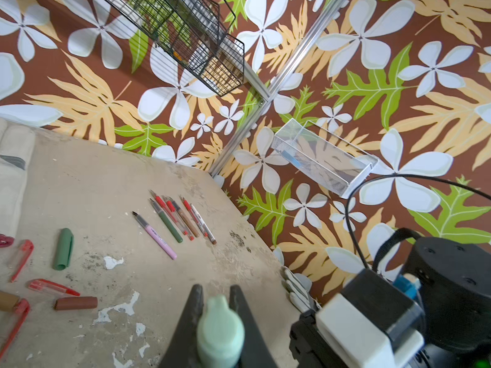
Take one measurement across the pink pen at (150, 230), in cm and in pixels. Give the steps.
Real size: about 12.2 cm
Opposite edges: (133, 211), (175, 258)
Apparent size = sqrt((175 - 133)^2 + (258 - 211)^2) = 63 px
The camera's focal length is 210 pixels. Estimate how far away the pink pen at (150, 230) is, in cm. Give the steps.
Depth = focal length * real size / apparent size = 210 * 12.2 / 63 = 40.7 cm
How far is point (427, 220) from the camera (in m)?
0.550
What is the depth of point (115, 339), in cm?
24.6
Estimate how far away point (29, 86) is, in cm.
41.7
